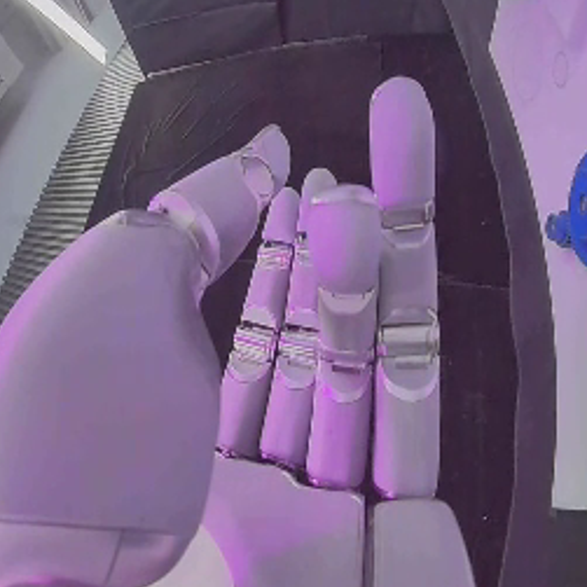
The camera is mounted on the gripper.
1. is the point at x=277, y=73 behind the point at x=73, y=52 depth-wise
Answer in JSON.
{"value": false}
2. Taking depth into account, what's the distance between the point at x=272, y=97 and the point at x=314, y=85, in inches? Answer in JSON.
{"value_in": 6.2}
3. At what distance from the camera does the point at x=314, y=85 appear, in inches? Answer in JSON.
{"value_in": 42.0}
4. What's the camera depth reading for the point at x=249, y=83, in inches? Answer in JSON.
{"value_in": 45.0}
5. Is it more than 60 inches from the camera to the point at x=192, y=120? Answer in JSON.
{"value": false}
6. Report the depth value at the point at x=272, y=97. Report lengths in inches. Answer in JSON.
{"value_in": 42.7}
